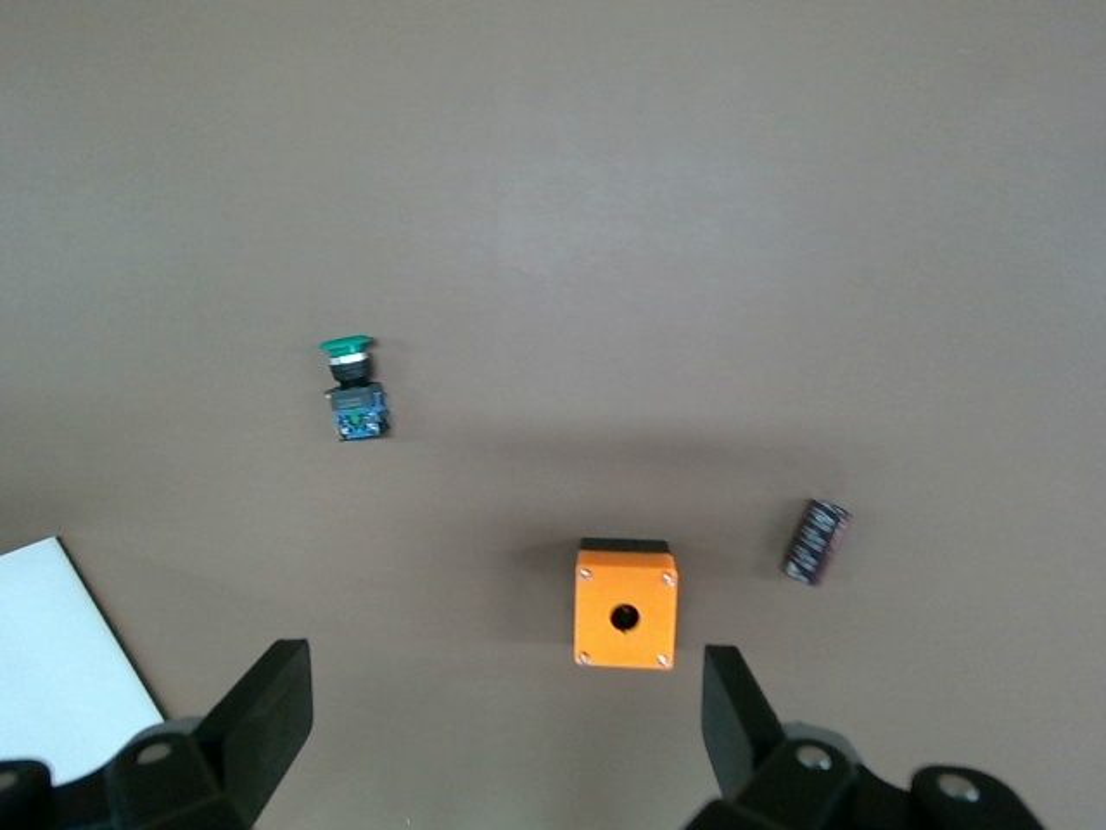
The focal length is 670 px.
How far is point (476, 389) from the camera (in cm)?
53.1
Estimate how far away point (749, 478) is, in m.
0.527
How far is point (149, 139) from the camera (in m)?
0.515
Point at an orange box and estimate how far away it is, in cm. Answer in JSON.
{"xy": [628, 580], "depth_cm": 48.7}
